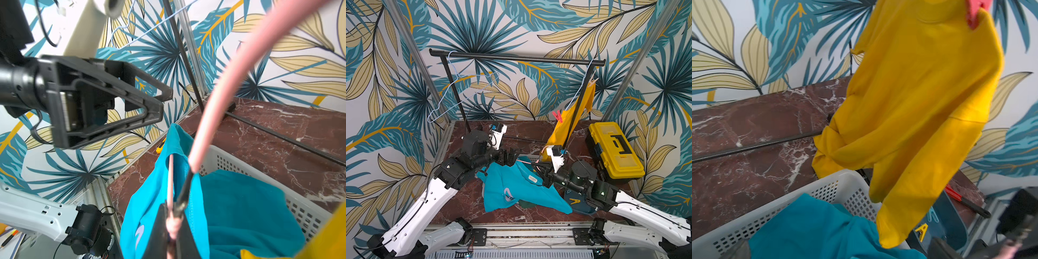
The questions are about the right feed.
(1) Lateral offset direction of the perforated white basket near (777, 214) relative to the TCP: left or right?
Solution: Left.
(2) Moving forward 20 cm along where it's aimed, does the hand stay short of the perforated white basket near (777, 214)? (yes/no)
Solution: No.
